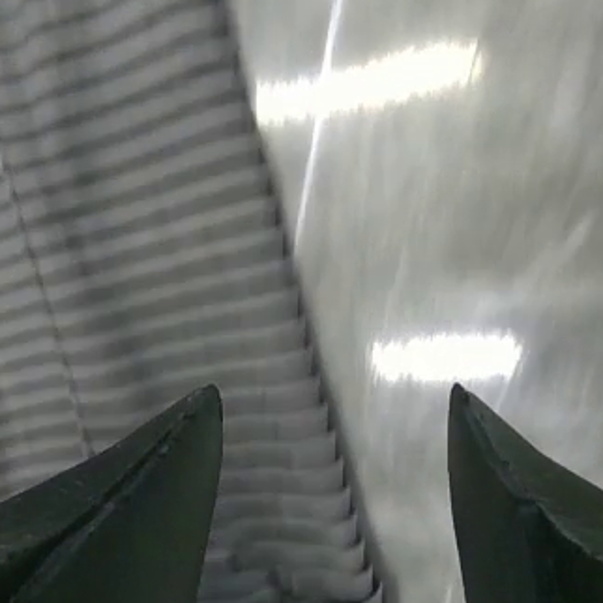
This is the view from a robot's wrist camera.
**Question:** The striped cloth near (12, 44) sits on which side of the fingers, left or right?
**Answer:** left

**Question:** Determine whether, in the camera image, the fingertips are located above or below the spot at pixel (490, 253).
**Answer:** below

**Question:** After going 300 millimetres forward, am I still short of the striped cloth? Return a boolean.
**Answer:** false

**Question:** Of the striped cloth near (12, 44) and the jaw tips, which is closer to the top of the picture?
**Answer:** the striped cloth near (12, 44)

